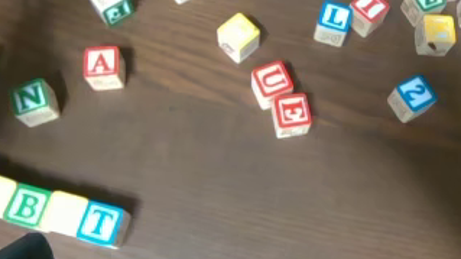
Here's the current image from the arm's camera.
**Is the plain yellow-faced wooden cube at (61, 220) narrow enough for a 1 centimetre grip?**
No.

**Should the plain yellow-faced wooden cube at (61, 220) be moved right or left so that it lands in the horizontal middle of the photo?**
Right.

